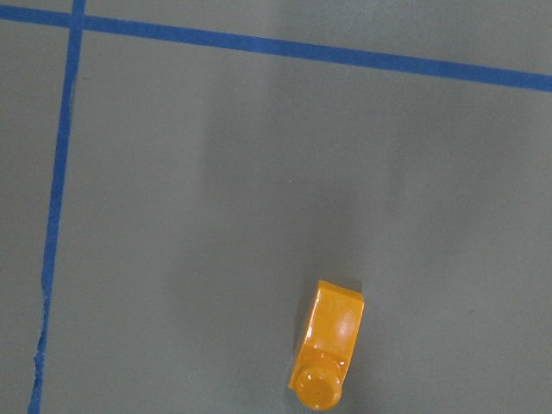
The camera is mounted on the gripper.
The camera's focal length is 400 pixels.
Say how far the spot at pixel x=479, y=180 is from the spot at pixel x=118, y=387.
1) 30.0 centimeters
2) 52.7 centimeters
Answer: 1
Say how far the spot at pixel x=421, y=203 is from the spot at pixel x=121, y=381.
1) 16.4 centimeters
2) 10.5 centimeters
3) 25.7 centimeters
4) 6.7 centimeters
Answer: 3
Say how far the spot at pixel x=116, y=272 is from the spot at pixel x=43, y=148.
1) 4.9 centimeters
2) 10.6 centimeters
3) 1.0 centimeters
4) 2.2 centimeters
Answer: 2
